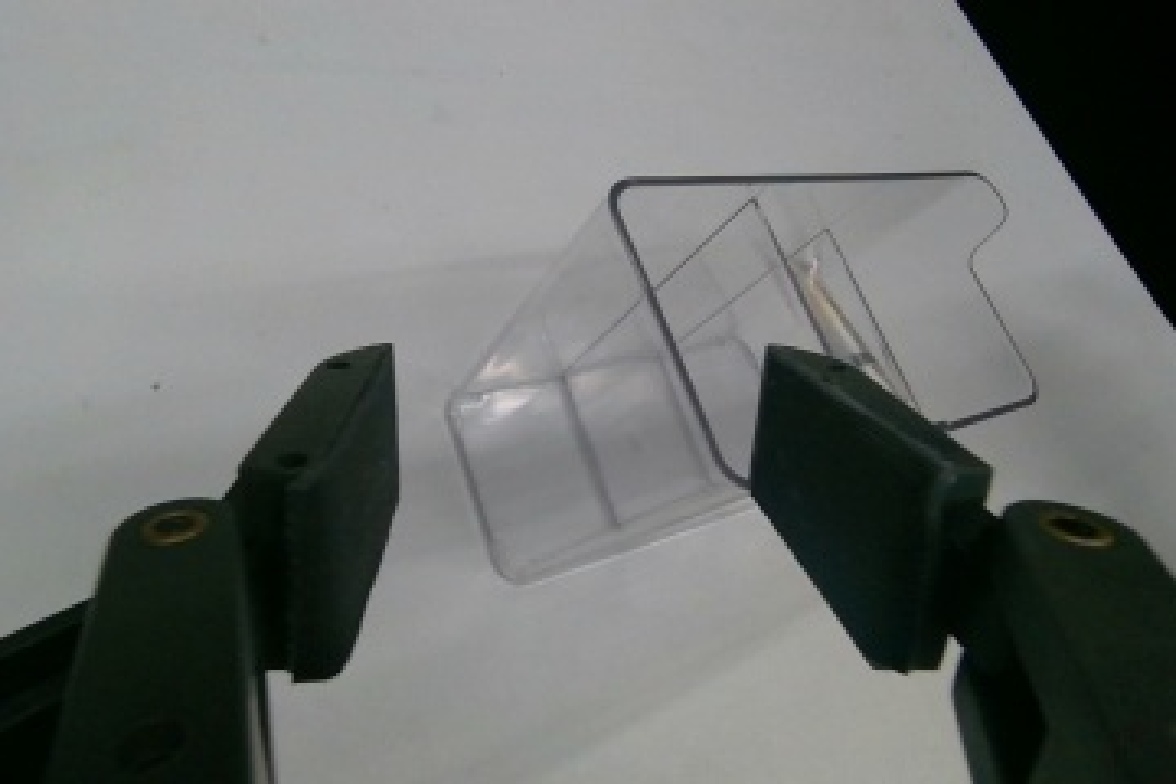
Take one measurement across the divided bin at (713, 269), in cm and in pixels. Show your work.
Real span ≈ 15.8 cm
Edge pixels: (452, 426), (991, 236)
Span in pixels = √((991 - 452)² + (426 - 236)²) = 572 px
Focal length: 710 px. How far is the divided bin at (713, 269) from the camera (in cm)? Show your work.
Depth = focal length · real span / span in pixels = 710 · 15.8 / 572 = 19.6 cm
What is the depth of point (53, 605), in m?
0.157
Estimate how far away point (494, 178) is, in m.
0.258
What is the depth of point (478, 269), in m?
0.239
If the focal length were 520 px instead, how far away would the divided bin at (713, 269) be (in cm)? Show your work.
Depth = focal length · real span / span in pixels = 520 · 15.8 / 572 = 14.4 cm
